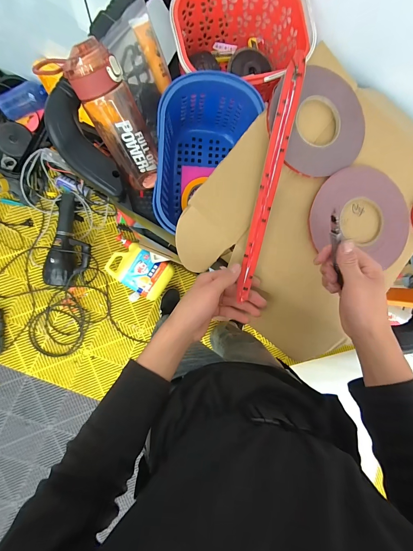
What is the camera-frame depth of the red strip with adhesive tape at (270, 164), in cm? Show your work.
Edges: (300, 51), (238, 301)
Real span across the line of sight: about 39.0 cm
Span in pixels = sqrt((300 - 238)^2 + (301 - 51)^2) = 258 px
Focal length: about 270 px
Distance from the camera = focal length * real span / span in pixels = 270 * 39.0 / 258 = 40.8 cm
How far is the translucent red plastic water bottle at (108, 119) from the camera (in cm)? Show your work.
Edges: (43, 60), (153, 187)
Real span across the line of sight: about 26.2 cm
Span in pixels = sqrt((153 - 43)^2 + (187 - 60)^2) = 168 px
Distance from the camera = focal length * real span / span in pixels = 270 * 26.2 / 168 = 42.1 cm
